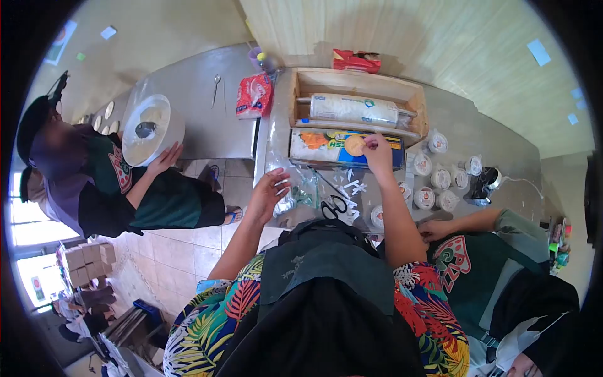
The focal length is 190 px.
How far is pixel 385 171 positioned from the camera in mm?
416

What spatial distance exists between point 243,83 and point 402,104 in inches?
23.44

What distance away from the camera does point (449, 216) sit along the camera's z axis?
2.139ft

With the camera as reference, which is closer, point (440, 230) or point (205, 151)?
point (440, 230)

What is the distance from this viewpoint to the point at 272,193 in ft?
1.567

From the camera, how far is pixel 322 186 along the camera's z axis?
0.612 m

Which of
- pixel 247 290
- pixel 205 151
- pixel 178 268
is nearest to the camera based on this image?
pixel 247 290

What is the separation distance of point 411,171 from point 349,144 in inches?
10.51

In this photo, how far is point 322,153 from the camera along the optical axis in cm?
51.6

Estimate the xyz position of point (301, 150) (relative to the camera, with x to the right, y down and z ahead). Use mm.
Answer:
(-10, -131, 516)

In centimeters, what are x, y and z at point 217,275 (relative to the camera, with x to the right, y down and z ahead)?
(-19.8, 17.3, 37.8)

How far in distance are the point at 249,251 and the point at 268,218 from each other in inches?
3.51

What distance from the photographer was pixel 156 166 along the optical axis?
1.578ft

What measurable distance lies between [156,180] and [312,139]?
2.174 feet

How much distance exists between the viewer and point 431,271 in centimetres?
29.1

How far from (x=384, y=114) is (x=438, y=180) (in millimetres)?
284

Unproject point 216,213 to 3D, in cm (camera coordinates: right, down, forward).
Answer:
(-57.4, 9.4, 115.0)

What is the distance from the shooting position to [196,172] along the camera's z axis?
56.46 inches

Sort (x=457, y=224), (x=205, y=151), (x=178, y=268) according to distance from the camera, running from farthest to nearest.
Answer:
(x=178, y=268)
(x=205, y=151)
(x=457, y=224)

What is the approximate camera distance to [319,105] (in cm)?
50.0

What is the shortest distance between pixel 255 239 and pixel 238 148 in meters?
0.400

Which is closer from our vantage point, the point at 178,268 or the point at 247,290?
the point at 247,290
